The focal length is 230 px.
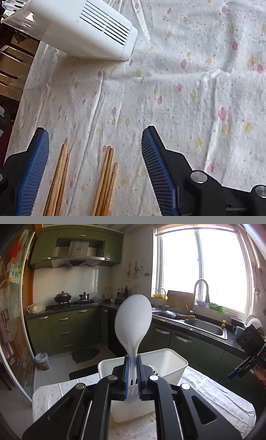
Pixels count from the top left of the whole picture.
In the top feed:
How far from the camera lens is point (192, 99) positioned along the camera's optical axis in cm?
22.8

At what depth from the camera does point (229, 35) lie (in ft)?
0.707

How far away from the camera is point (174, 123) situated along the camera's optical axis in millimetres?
237

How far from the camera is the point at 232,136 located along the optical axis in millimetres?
190

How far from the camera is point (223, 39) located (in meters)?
0.221

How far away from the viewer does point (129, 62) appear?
30.8cm

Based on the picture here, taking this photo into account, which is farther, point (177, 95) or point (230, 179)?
point (177, 95)

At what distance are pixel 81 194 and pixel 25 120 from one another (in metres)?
0.273

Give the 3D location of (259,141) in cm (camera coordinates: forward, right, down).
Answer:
(17.3, 10.8, 3.1)

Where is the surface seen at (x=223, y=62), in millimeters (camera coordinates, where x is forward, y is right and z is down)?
(216, 93, -43)

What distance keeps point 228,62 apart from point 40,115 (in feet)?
1.208

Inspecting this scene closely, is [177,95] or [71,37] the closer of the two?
[177,95]

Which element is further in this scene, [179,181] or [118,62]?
[118,62]

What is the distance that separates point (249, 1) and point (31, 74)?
513 millimetres

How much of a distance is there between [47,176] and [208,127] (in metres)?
0.280

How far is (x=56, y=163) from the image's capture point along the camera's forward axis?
0.353m

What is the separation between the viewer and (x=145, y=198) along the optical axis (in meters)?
0.230

